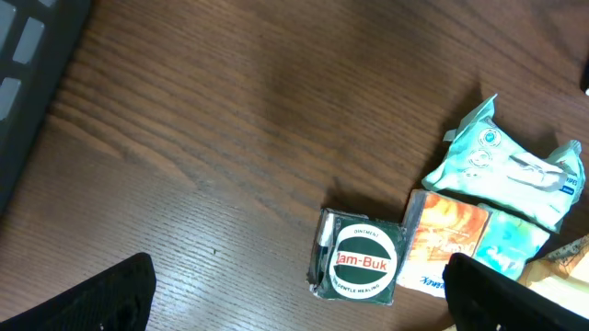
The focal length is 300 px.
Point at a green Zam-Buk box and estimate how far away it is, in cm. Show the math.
Position in the image: (359, 252)
Endpoints: (313, 251), (400, 268)
Apparent size = sqrt((400 - 313)^2 + (268 - 251)^2) = 89 px
Actual size ≈ 6.5 cm
Distance from the camera = focal length * actual size / apparent size = 300 * 6.5 / 89 = 21.9 cm
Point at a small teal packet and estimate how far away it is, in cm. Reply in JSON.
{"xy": [512, 242], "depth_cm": 21.8}
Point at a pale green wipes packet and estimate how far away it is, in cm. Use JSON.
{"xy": [488, 169], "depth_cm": 21.2}
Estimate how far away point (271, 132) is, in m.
0.235
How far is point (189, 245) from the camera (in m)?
0.234
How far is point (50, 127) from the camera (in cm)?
22.1
